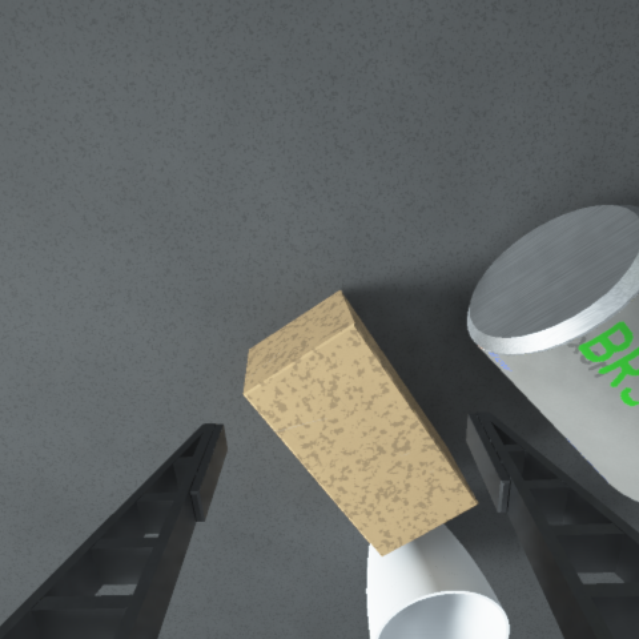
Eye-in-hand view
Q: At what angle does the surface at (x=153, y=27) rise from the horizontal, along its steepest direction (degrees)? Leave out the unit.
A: 0
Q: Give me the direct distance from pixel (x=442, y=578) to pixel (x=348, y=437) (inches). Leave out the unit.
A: 3.0
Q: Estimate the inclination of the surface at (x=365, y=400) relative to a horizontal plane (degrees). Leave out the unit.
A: 0
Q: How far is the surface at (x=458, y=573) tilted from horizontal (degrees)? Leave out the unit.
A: 86
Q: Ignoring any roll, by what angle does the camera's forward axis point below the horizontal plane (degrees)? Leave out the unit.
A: 69
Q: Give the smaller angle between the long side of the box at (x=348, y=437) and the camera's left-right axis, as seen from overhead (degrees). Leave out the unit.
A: 57
